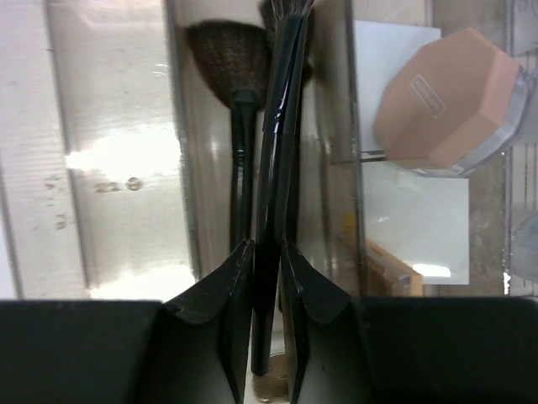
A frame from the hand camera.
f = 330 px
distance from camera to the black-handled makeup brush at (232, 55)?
7.2 inches.
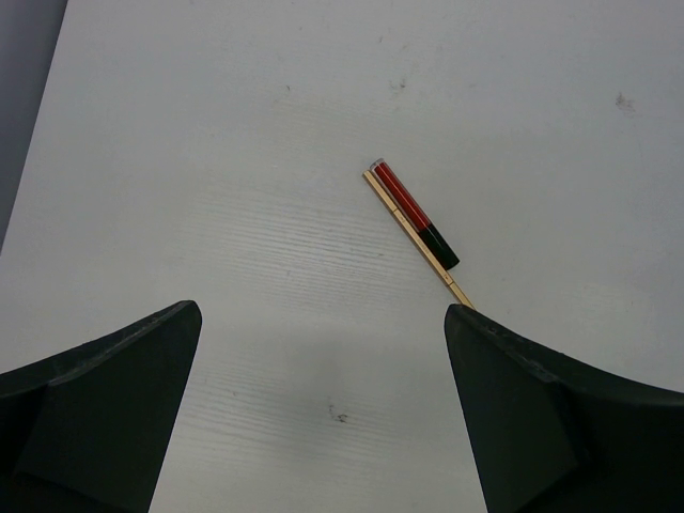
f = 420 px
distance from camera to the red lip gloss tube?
12.9 inches.
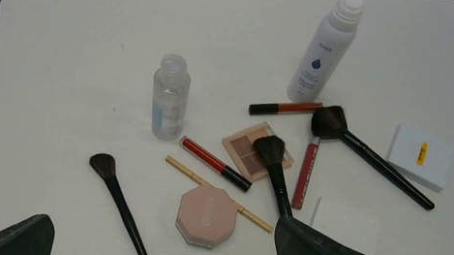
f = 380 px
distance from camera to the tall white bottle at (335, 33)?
16.4 inches.
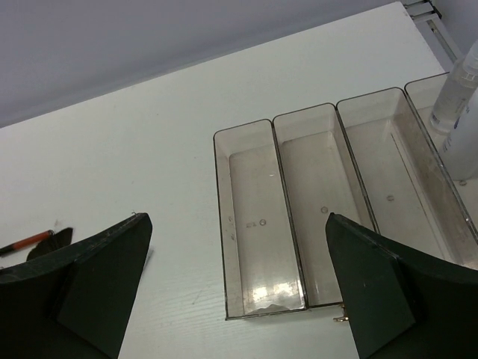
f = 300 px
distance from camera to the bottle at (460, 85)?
11.7 inches.
